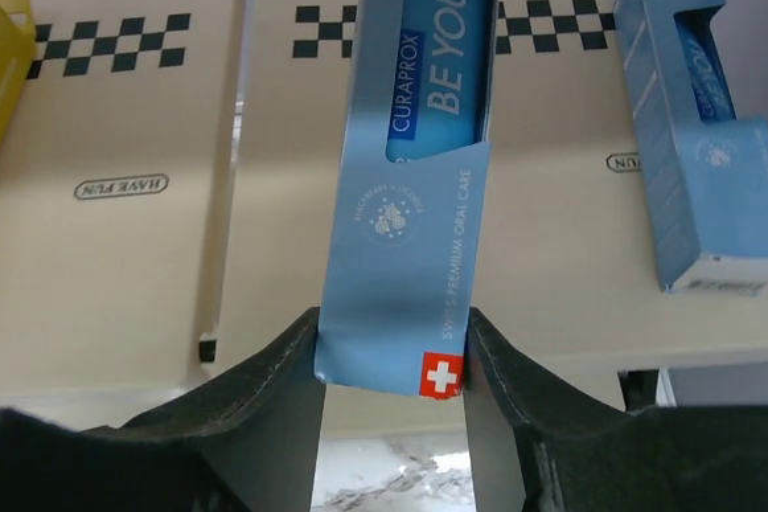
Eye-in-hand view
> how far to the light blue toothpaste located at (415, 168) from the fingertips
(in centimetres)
~4.5 cm
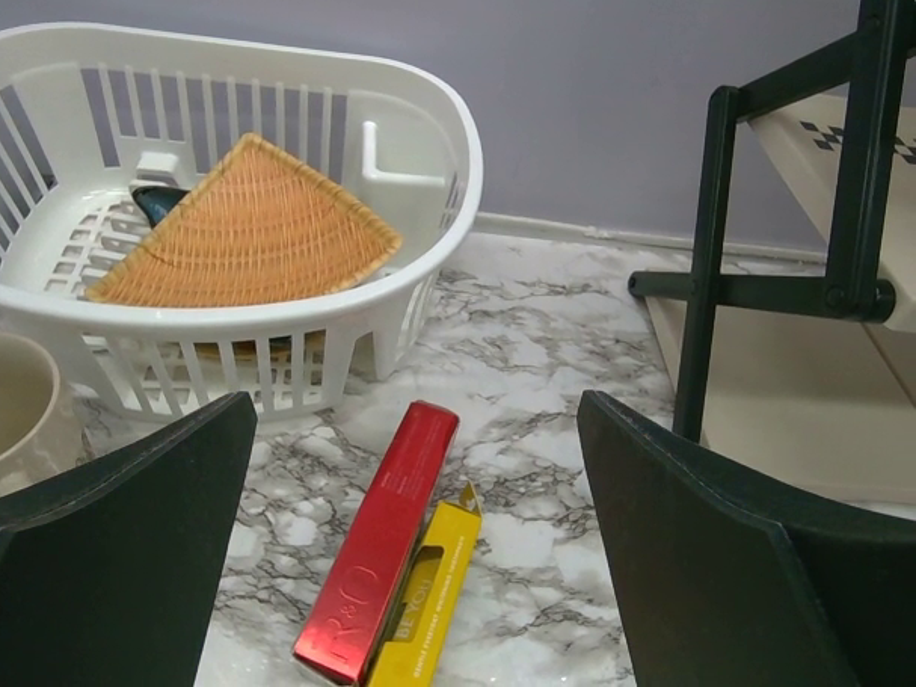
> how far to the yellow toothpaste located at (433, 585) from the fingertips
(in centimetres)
~26.0 cm
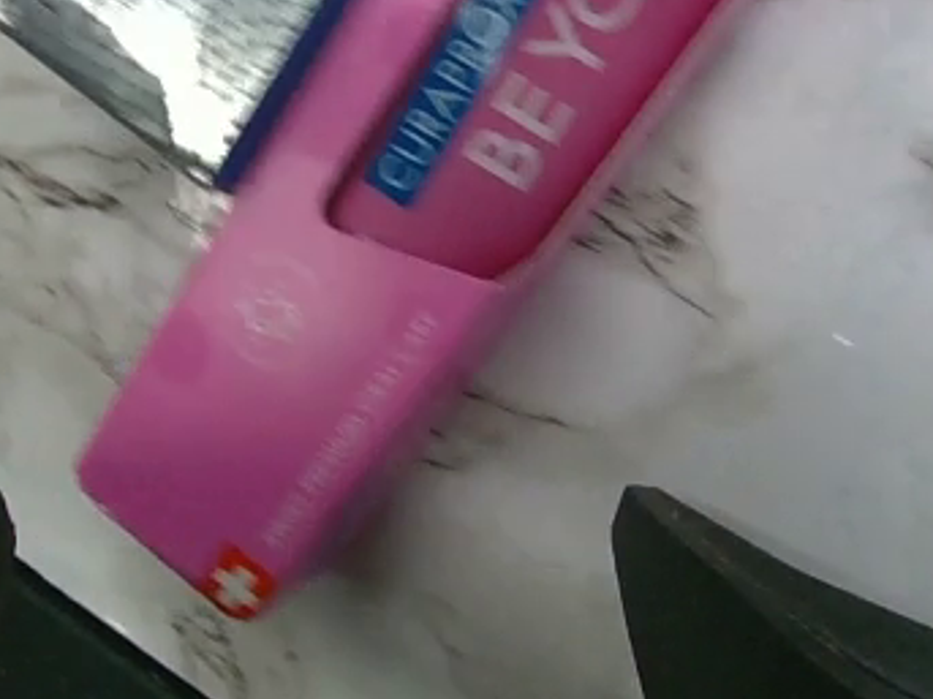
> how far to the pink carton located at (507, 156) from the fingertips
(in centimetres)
~5.6 cm
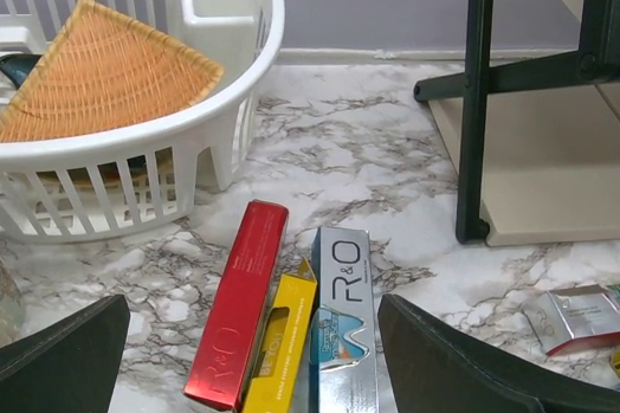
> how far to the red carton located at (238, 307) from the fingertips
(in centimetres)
~23.3 cm
